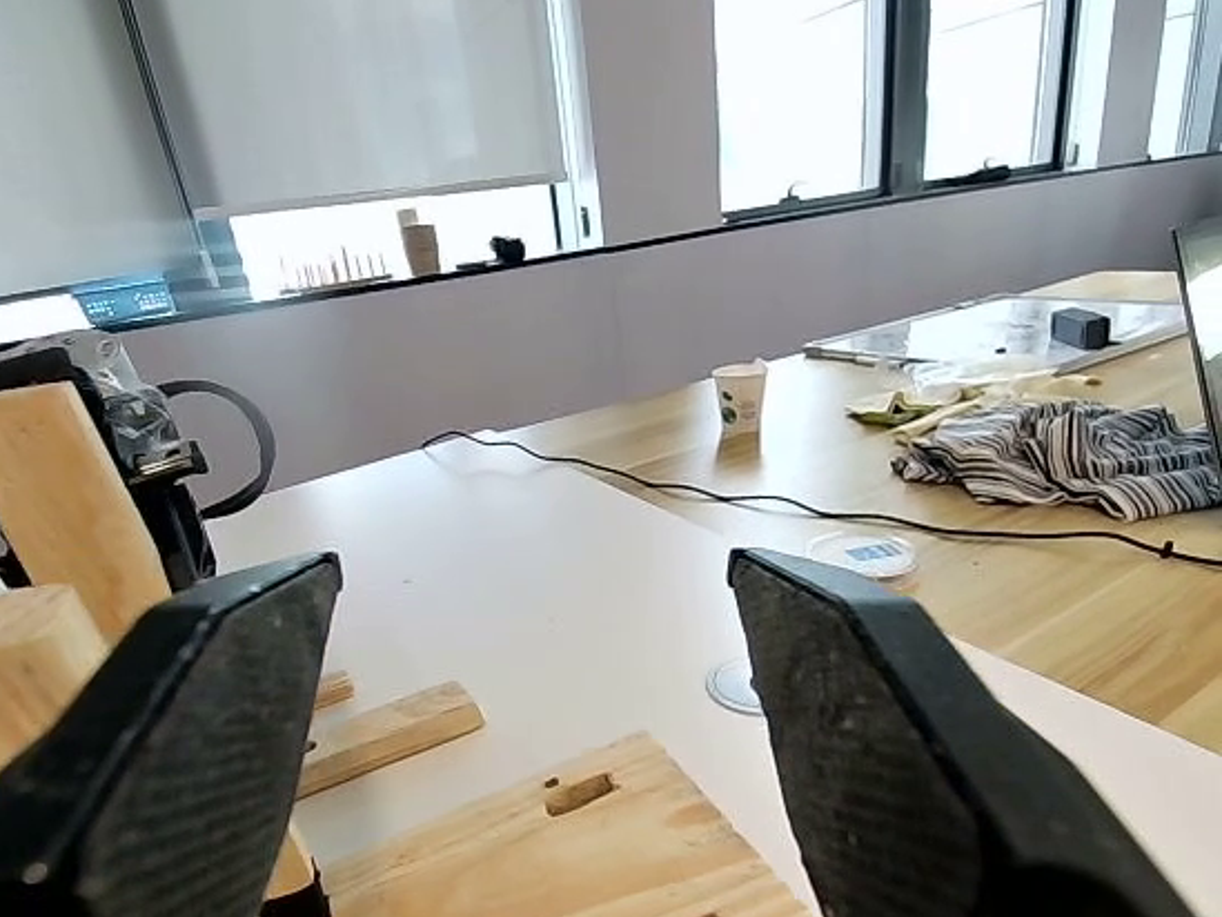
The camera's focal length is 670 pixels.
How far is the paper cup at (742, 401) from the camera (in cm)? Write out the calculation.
Real span ~ 9.3 cm
Edges: (739, 363), (746, 431)
Apparent span = sqrt((746 - 739)**2 + (431 - 363)**2) = 68 px
Distance = focal length * real span / apparent span = 670 * 9.3 / 68 = 91.6 cm
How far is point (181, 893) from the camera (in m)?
0.06
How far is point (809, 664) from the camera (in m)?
0.08
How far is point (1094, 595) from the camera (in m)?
0.48
